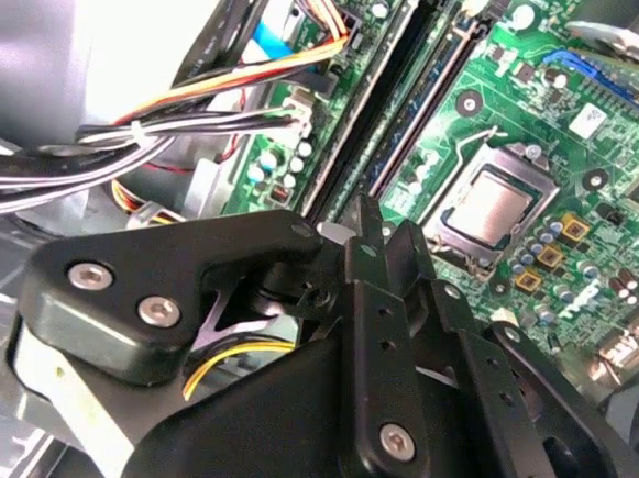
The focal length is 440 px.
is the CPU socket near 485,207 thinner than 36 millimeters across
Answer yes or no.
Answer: No.
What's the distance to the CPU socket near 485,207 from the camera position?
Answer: From the viewpoint of this photo, the CPU socket near 485,207 is 217 millimeters away.
